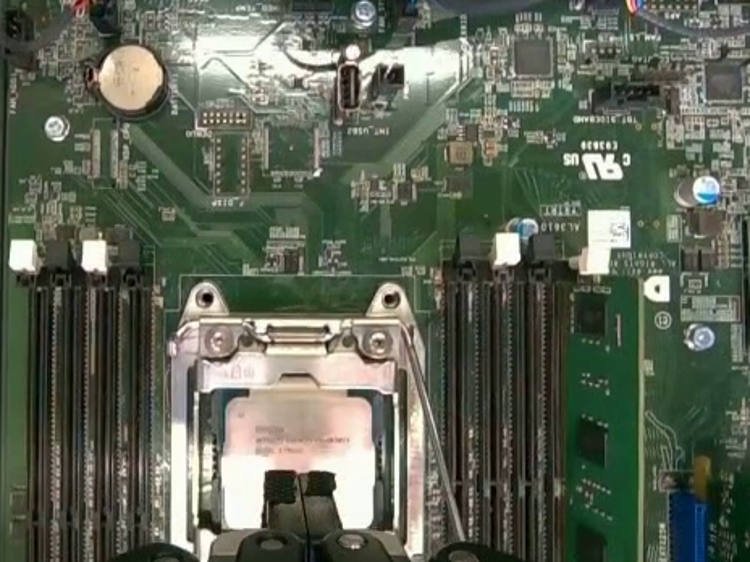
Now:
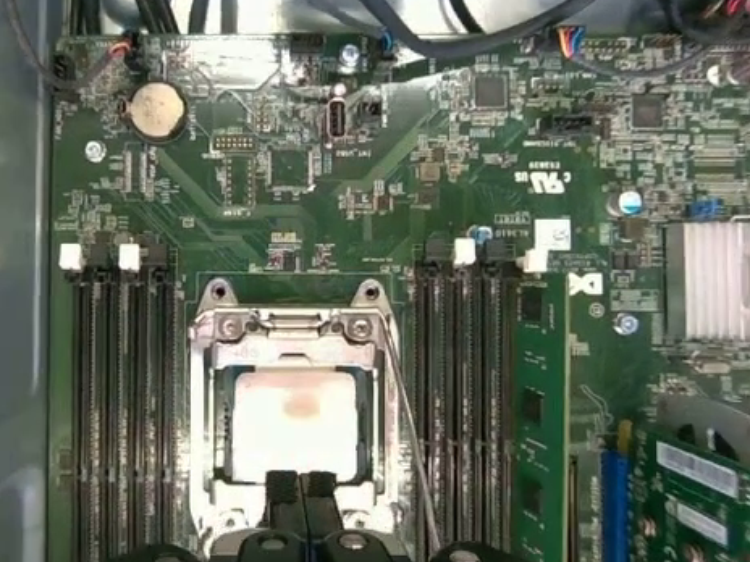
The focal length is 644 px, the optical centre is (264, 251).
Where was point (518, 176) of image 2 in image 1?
[566, 159]
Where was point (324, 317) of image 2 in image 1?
[333, 329]
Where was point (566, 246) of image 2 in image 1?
[626, 243]
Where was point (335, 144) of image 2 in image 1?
[346, 120]
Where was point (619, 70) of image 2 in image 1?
[690, 29]
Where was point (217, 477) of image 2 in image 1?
[203, 524]
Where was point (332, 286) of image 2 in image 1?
[342, 292]
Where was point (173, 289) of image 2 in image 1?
[151, 295]
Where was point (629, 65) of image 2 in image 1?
[701, 24]
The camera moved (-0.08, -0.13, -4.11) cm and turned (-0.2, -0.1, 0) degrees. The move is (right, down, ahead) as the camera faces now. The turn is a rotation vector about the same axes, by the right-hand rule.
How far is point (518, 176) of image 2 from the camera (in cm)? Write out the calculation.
In image 1: (566, 159)
Lens distortion: small
Without the rotation = (566, 159) rotated by (0.2, 0.1, 0) degrees = (568, 157)
Parallax in x = 568 − 518 = 50 px
Pixels from centre = 568 − 264 = 304 px
Depth = (focal length × move right − pixels from centre × move ahead) ÷ parallax = (644 × (-0.08) − 304 × (-4.11)) ÷ 50 = (-51.52 − (-1249.44)) ÷ 50 = 1197.92 ÷ 50 = 24.0 cm
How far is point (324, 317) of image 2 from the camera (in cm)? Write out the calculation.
In image 1: (333, 329)
Lens distortion: small
Without the rotation = (333, 329) rotated by (0.2, 0.1, 0) degrees = (334, 327)
Parallax in x = 334 − 324 = 10 px
Pixels from centre = 334 − 264 = 70 px
Depth = (focal length × move right − pixels from centre × move ahead) ÷ parallax = (644 × (-0.08) − 70 × (-4.11)) ÷ 10 = (-51.52 − (-287.7)) ÷ 10 = 236.18 ÷ 10 = 23.6 cm
